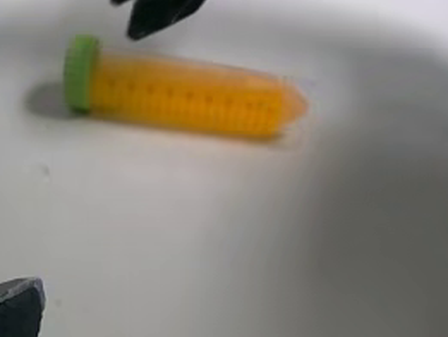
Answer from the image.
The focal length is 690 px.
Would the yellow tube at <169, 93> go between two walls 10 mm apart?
no
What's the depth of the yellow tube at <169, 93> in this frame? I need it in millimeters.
Approximately 321 mm.
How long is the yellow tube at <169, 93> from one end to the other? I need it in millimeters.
around 110 mm
